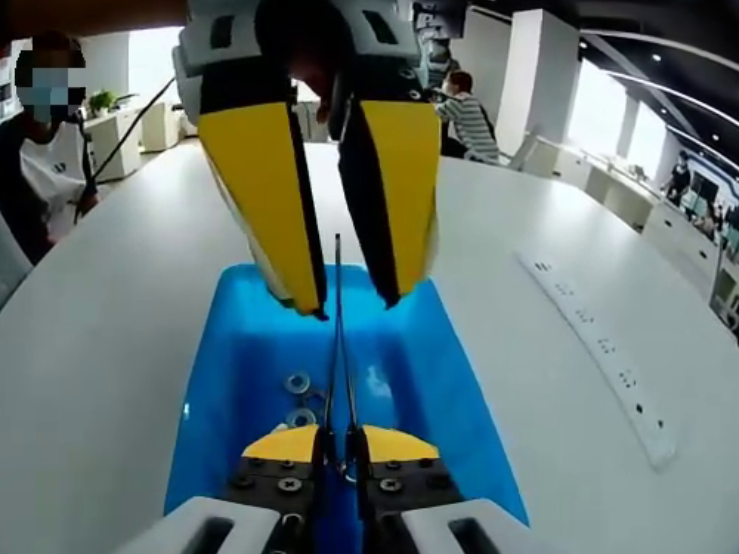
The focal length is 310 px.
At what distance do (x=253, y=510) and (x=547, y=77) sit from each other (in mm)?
4497

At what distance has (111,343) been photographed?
0.159 metres

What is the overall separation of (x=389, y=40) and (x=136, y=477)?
214 millimetres

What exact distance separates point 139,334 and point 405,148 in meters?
0.211

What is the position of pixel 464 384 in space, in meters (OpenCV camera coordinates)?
(0.043, 0.048, 0.130)

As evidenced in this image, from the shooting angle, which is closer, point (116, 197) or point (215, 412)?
point (215, 412)

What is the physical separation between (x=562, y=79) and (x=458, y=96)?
282.1 centimetres

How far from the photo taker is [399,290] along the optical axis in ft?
0.228

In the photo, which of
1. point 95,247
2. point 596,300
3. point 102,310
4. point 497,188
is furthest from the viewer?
point 497,188

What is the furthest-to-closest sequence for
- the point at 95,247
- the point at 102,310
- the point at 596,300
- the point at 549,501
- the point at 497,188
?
the point at 497,188
the point at 596,300
the point at 95,247
the point at 102,310
the point at 549,501

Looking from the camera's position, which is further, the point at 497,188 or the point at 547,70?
the point at 547,70

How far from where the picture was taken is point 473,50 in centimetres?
313.2

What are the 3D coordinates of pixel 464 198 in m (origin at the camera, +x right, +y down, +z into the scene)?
(0.155, -0.126, 0.477)

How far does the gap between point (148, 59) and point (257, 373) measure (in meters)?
4.798

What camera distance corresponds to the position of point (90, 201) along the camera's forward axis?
0.609 m

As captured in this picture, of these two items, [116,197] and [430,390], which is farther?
[116,197]

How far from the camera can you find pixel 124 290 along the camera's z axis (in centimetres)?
20.3

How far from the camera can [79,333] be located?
0.513ft

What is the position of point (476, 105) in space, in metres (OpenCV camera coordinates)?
(0.718, -1.117, 1.736)

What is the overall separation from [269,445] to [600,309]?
354mm

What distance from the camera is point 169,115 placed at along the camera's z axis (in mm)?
2972

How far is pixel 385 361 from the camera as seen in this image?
7.52 inches

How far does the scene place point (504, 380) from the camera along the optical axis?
192mm
